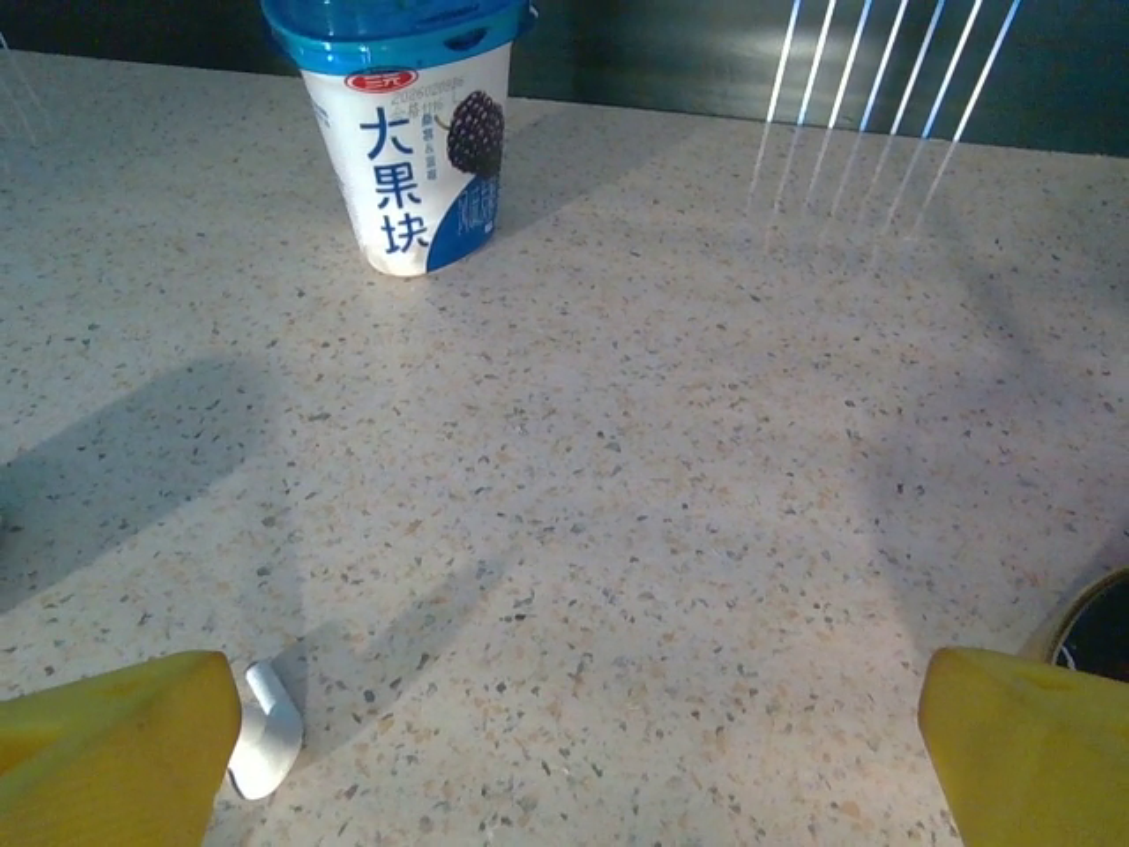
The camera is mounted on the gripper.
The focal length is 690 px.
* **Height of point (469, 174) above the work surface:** 40 millimeters
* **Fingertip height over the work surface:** 82 millimeters
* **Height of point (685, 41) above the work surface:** 38 millimeters
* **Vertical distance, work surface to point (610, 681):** 0 millimeters
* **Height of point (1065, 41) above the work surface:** 56 millimeters
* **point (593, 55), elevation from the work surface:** 26 millimeters
